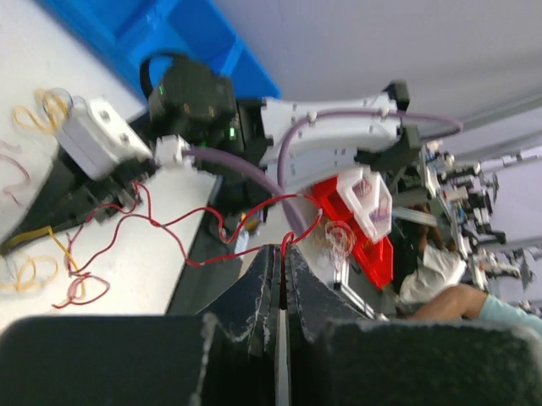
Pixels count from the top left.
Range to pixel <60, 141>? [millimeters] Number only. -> 254
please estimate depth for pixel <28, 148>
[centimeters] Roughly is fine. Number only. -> 50
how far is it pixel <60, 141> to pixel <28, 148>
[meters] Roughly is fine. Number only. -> 0.31
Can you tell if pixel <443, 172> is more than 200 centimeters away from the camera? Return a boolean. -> True
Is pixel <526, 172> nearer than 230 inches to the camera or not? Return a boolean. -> True
